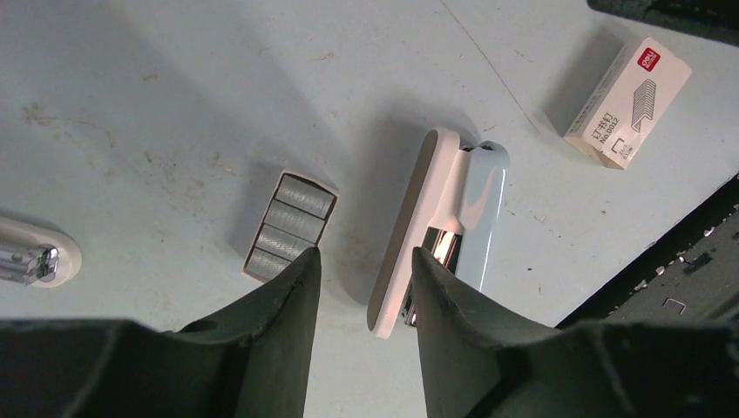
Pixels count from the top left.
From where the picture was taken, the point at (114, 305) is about 19.5 cm away.
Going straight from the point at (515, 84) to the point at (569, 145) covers 4.4 cm.
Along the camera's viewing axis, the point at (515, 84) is 18.5 cm out.
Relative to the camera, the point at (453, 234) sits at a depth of 17.1 cm.
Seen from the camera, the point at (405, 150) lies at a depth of 18.8 cm.
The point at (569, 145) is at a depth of 19.4 cm.
